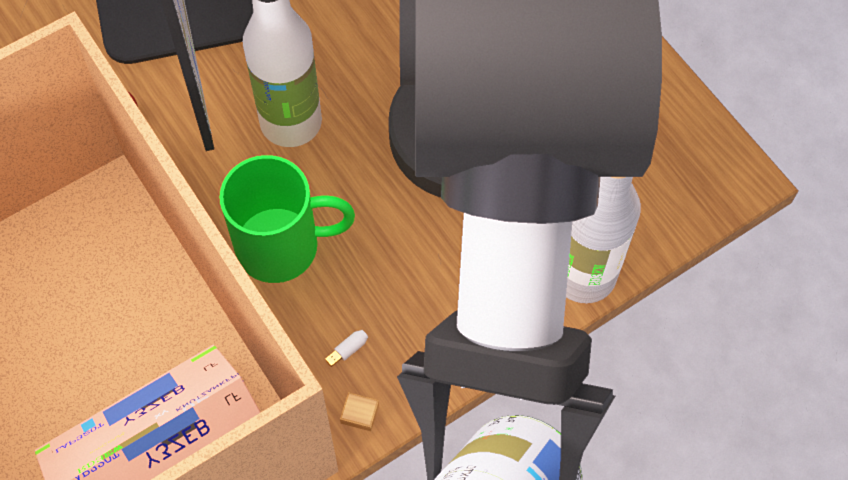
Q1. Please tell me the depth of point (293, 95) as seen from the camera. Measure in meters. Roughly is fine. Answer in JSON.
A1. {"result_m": 1.2}

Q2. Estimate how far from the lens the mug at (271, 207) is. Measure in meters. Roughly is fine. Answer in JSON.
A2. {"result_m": 1.2}

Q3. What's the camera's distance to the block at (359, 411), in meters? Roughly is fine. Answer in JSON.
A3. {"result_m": 1.1}

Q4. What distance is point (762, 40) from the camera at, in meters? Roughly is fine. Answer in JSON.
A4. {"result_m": 2.2}

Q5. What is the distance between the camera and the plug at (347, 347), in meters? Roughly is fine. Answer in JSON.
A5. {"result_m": 1.2}

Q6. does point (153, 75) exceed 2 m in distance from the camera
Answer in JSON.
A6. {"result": false}

